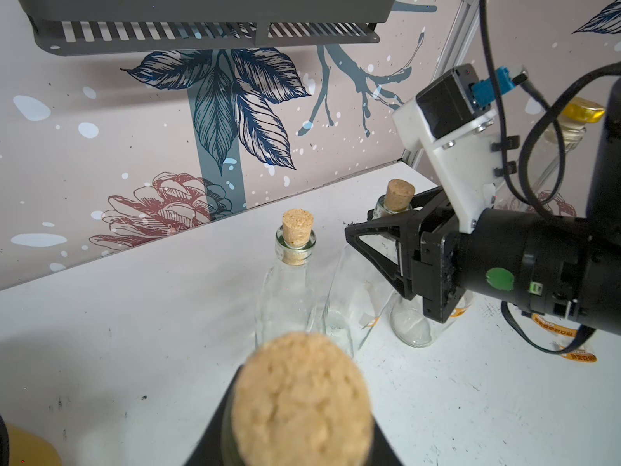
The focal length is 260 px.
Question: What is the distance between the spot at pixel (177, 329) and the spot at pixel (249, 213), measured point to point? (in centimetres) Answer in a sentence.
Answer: In the real scene, the spot at pixel (177, 329) and the spot at pixel (249, 213) are separated by 27 centimetres, point to point.

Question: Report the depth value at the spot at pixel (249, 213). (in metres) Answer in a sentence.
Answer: Along the camera's viewing axis, the spot at pixel (249, 213) is 0.58 metres out.

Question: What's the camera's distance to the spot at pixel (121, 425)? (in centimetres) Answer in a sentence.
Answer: Relative to the camera, the spot at pixel (121, 425) sits at a depth of 30 centimetres.

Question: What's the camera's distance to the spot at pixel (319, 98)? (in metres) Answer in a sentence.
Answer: The spot at pixel (319, 98) lies at roughly 0.57 metres from the camera.

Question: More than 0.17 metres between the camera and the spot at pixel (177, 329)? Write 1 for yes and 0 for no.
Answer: 1

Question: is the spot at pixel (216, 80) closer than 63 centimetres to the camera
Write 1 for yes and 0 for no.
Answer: 1

